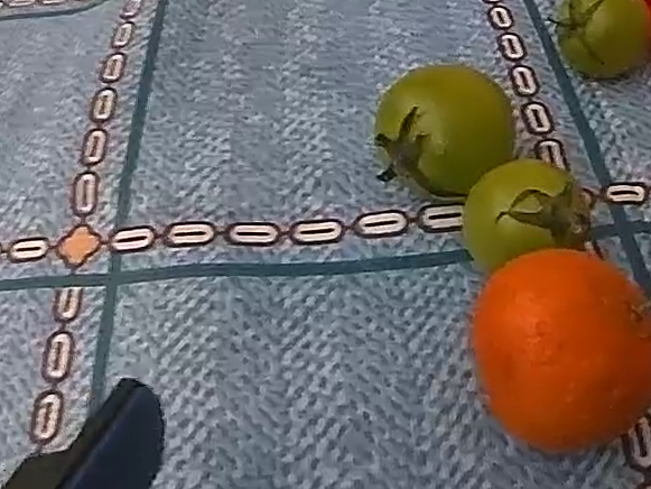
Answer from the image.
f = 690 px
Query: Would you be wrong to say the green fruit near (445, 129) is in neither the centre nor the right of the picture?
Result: yes
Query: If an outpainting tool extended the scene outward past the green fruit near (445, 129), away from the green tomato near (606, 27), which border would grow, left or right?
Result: left
